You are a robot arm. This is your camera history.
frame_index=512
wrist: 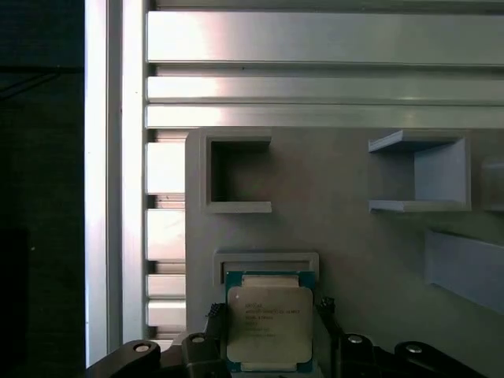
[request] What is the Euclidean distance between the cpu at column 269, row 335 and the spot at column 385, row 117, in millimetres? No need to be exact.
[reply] Approximately 142 mm
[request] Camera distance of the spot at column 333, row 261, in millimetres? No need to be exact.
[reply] Approximately 184 mm
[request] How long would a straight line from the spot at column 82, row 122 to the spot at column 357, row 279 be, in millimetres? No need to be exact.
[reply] Approximately 1077 mm
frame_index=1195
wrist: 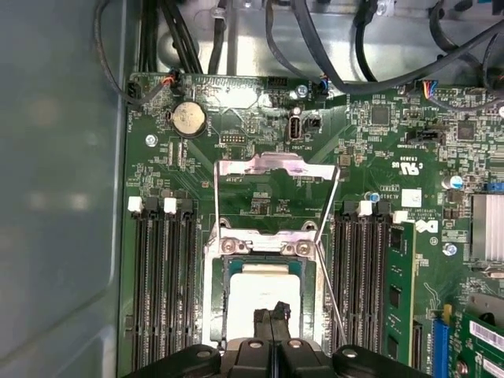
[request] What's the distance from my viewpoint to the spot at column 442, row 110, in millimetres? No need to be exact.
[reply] Approximately 204 mm
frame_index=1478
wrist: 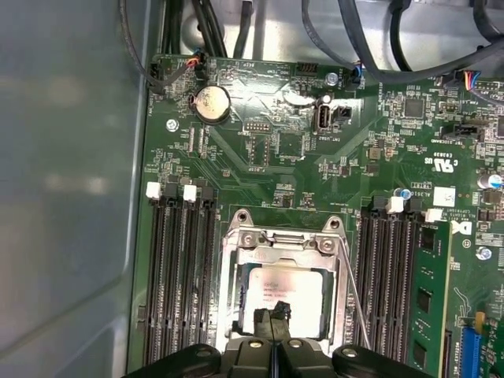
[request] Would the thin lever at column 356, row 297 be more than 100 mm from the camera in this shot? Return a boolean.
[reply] True
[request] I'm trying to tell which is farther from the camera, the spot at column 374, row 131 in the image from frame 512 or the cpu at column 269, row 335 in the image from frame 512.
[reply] The spot at column 374, row 131 in the image from frame 512
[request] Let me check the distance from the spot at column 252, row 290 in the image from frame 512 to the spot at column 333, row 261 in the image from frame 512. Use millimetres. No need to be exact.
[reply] Approximately 56 mm
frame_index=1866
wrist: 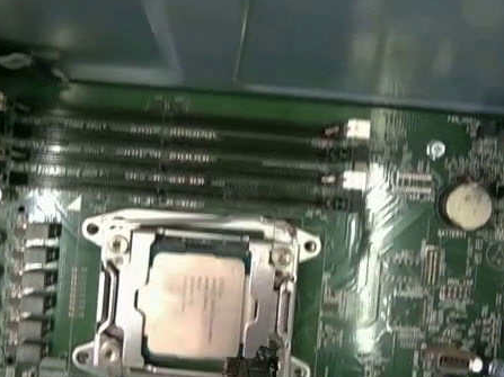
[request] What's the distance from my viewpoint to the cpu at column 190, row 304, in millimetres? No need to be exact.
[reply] Approximately 185 mm
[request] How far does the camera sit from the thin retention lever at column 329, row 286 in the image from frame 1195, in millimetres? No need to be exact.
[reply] Approximately 198 mm
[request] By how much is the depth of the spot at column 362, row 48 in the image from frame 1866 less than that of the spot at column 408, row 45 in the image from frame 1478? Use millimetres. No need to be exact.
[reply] 65 mm
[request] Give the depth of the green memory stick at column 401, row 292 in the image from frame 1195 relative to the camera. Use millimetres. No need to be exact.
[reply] Approximately 178 mm
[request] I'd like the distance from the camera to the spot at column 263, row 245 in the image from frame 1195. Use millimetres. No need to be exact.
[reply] Approximately 194 mm
